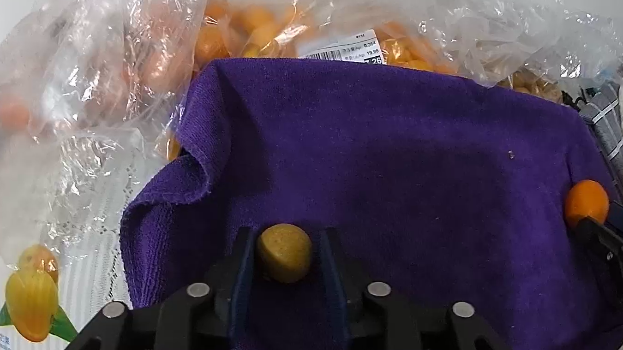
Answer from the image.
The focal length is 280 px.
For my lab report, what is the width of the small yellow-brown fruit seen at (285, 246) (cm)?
approx. 2.3 cm
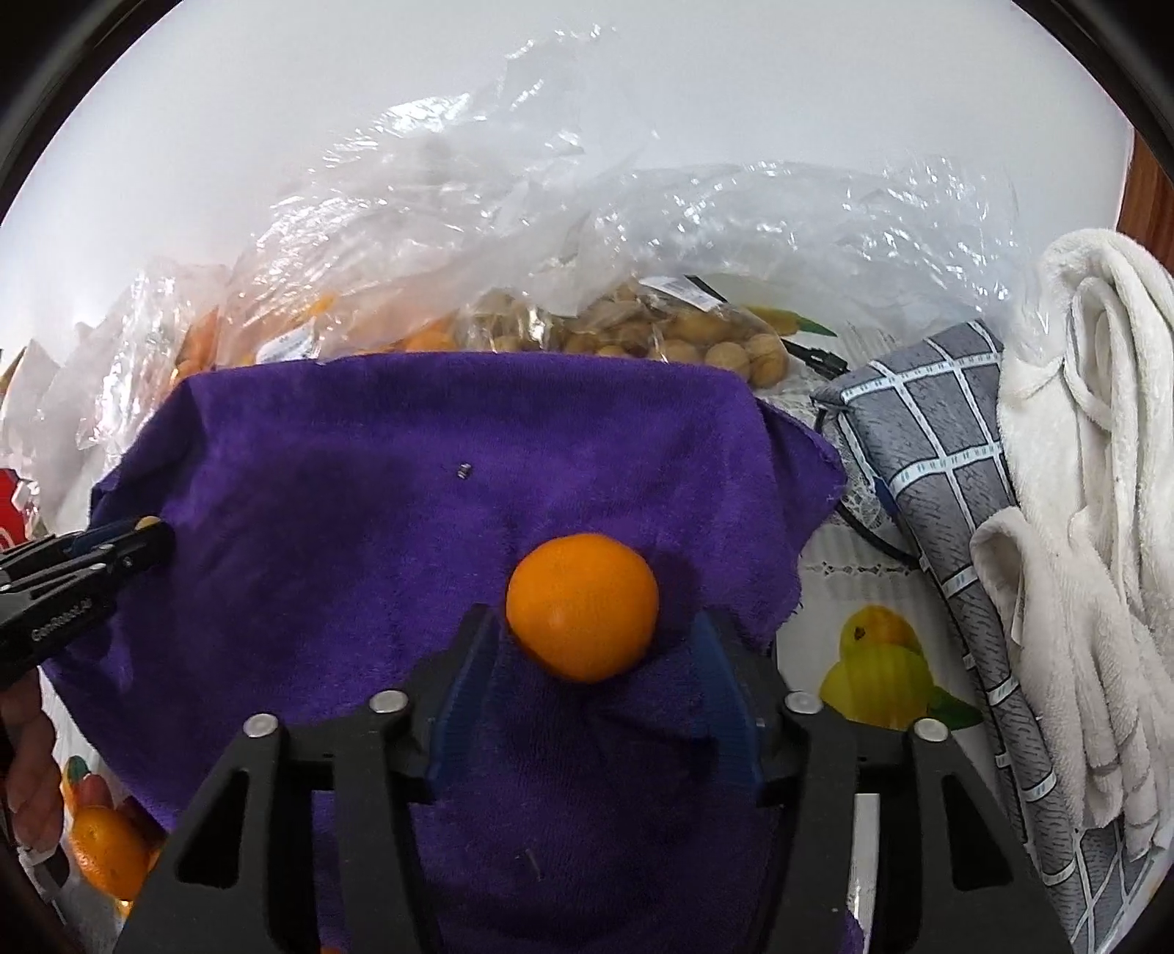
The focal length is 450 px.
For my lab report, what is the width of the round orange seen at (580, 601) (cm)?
approx. 4.0 cm
